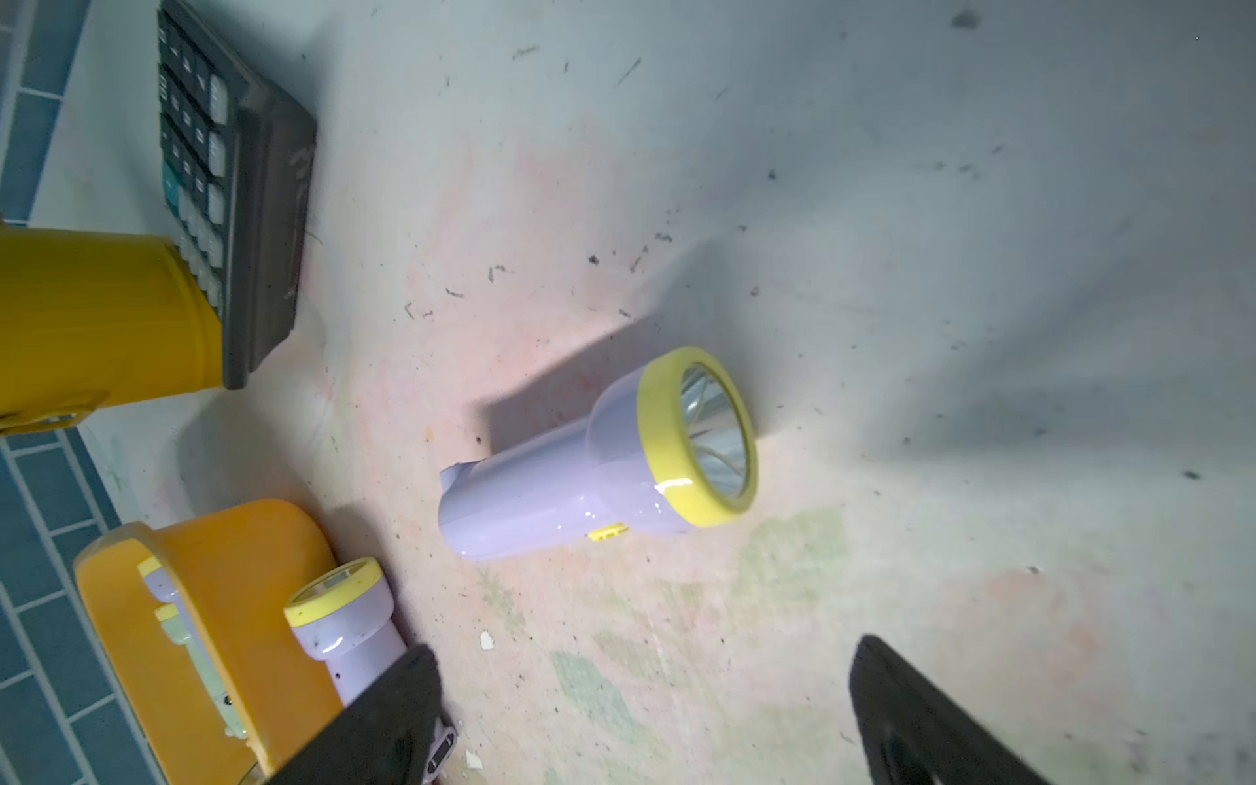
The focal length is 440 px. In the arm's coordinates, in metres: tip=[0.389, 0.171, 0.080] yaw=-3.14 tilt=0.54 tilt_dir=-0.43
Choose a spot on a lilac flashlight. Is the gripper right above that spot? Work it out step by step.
Lilac flashlight: at (576, 481)
Where the gripper would land: (730, 518)
Offset right in the picture ~ -0.036 m
Offset up in the picture ~ 0.019 m
Picture right, in the arm's axes = (cos(yaw), sin(yaw)) = (cos(-3.14), sin(-3.14)) = (-1.000, -0.002)
Picture up, in the arm's axes = (-sin(yaw), cos(yaw)) = (0.002, -1.000)
Move = offset right * picture right + offset up * picture up = -0.036 * (-1.000, -0.002) + 0.019 * (0.002, -1.000) = (0.036, -0.019) m
Target = tip + move = (0.389, 0.171) + (0.036, -0.019) = (0.425, 0.152) m
Length of the move = sqrt(0.036**2 + (-0.019)**2) = 0.041 m
Lined up (within 0.02 m)? 0.041 >= 0.02, so no
